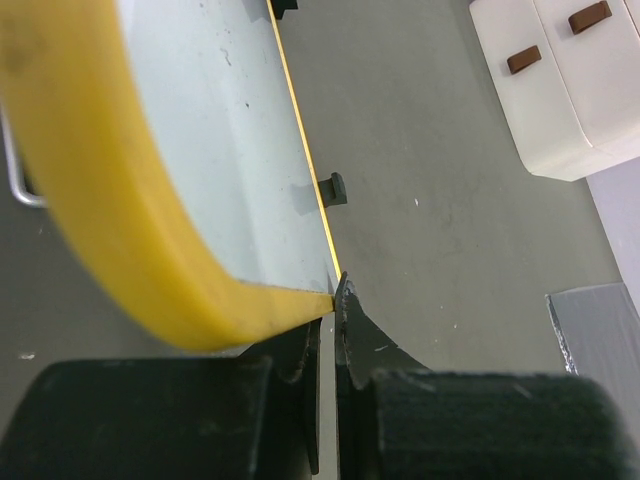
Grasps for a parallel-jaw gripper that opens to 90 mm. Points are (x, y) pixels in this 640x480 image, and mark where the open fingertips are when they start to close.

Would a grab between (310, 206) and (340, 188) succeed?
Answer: Yes

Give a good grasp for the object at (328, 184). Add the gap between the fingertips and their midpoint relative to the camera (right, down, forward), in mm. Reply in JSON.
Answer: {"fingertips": [[312, 171], [339, 222]], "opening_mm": 38, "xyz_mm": [1, -29, 257]}

